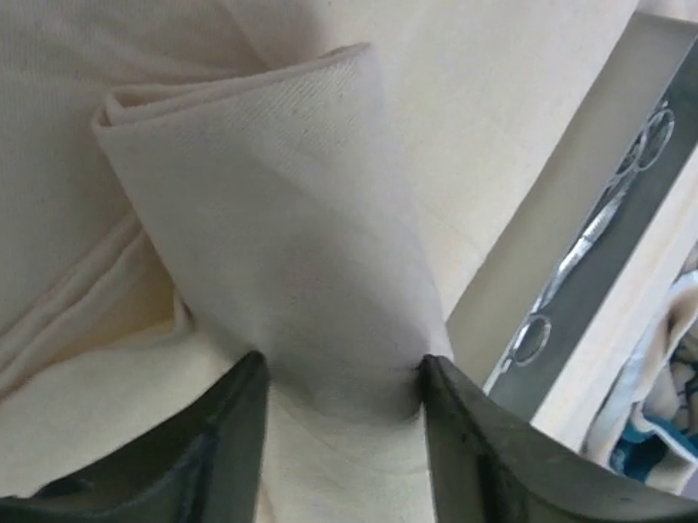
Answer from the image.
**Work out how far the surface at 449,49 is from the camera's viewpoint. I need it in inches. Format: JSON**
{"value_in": 7.3}

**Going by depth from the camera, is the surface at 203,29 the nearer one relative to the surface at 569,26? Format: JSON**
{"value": true}

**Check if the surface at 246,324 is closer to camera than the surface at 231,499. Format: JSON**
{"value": false}

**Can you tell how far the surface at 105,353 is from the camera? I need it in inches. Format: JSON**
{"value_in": 5.4}

